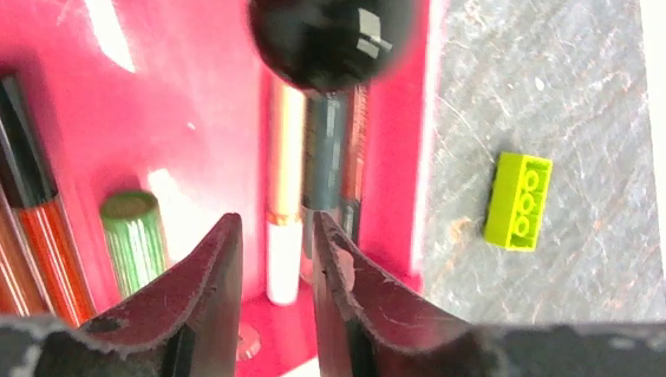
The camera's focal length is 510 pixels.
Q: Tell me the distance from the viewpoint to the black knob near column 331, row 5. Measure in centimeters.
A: 7.9 cm
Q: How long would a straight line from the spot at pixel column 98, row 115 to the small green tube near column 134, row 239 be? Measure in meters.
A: 0.040 m
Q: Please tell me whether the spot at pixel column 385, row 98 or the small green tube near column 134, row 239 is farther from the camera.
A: The spot at pixel column 385, row 98
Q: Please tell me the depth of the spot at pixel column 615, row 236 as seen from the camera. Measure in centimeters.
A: 49.1 cm
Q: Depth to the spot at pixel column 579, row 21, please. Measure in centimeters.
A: 40.0 cm
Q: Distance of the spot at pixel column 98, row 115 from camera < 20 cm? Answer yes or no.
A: Yes
